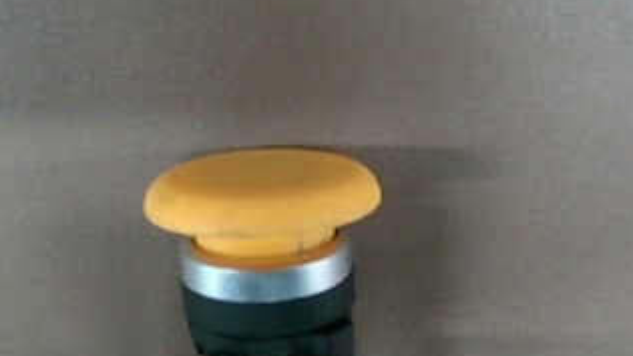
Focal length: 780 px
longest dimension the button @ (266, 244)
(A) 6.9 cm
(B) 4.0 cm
B
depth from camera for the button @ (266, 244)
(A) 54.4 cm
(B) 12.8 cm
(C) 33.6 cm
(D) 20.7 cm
B
